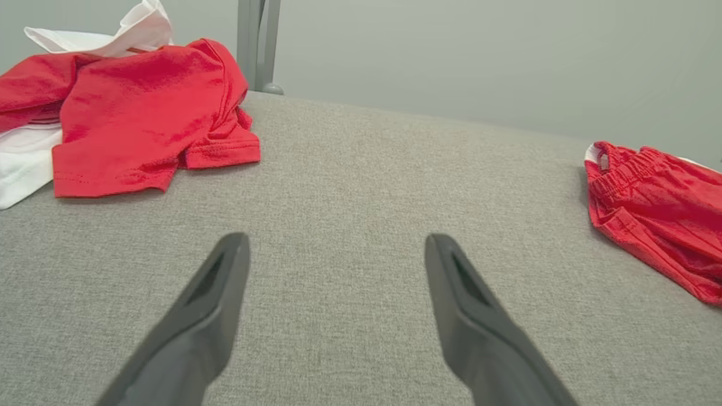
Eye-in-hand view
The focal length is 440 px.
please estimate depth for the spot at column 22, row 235 24.0 centimeters.
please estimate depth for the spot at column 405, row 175 36.3 centimeters.
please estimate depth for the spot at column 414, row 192 34.3 centimeters.
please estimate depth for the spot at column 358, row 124 43.6 centimeters.
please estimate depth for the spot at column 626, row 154 43.0 centimeters.
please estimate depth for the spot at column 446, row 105 81.1 centimeters.
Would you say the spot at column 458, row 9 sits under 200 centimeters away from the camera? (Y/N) Y.
